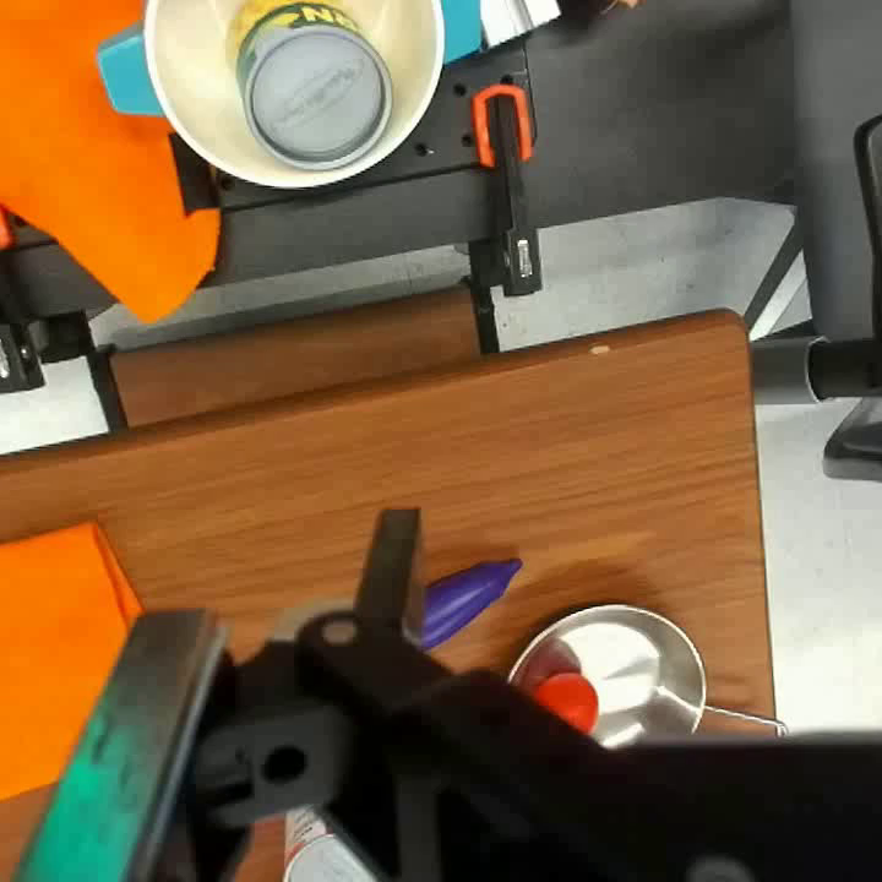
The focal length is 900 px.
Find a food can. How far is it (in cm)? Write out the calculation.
Position in the image: (299, 50)
Edge pixels: (243, 97), (382, 58)
Apparent size = √((382 - 243)² + (97 - 58)²) = 144 px
Real size ≈ 6.5 cm
Depth = focal length × real size / apparent size = 900 × 6.5 / 144 = 40.6 cm
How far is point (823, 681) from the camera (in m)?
1.615
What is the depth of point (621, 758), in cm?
8.7
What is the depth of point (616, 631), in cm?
59.1
